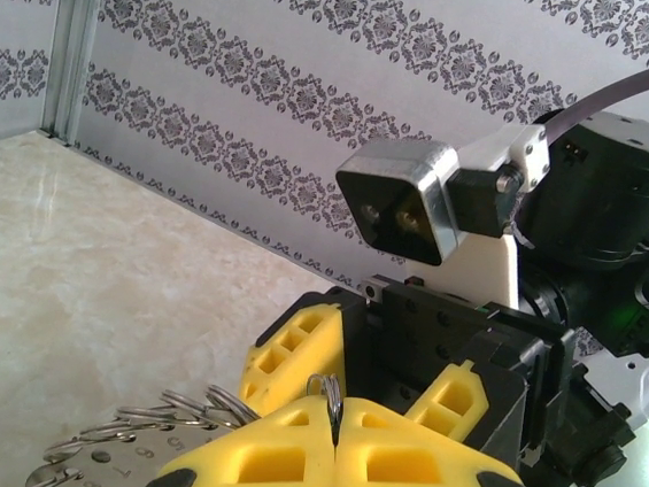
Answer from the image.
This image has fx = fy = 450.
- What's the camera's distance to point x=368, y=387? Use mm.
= 211
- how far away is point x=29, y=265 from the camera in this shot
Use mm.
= 449
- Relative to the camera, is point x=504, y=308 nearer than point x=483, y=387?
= No
